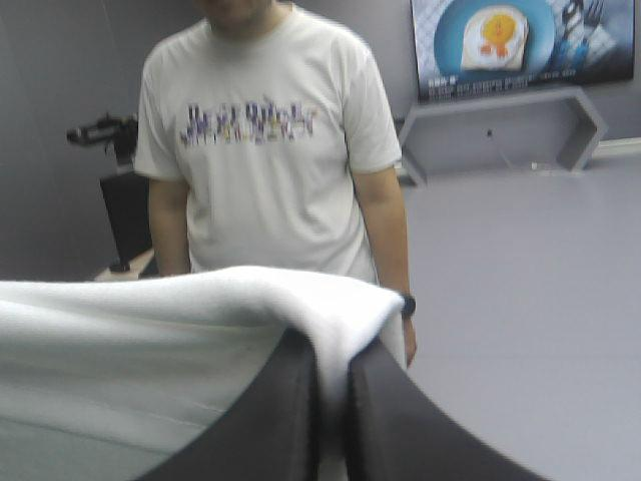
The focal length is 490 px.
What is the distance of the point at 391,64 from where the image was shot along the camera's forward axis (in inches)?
79.64

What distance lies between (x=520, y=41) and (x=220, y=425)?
209.3 cm

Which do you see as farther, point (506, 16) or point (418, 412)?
point (506, 16)

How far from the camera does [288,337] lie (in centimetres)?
10.4

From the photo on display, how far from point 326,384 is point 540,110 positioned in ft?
7.16

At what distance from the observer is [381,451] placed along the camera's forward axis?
6.5 centimetres

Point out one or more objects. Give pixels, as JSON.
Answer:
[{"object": "T-shirt", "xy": [129, 340]}]

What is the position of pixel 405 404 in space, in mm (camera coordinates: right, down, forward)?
(13, 30, 79)

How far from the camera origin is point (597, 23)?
1.82m

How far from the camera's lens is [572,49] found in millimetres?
1862

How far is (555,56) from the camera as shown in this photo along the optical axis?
6.171ft

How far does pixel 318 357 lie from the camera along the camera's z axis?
0.10m

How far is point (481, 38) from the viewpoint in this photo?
1.91 meters

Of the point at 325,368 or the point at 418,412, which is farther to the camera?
the point at 325,368

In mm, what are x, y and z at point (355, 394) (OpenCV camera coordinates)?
(6, 30, 85)
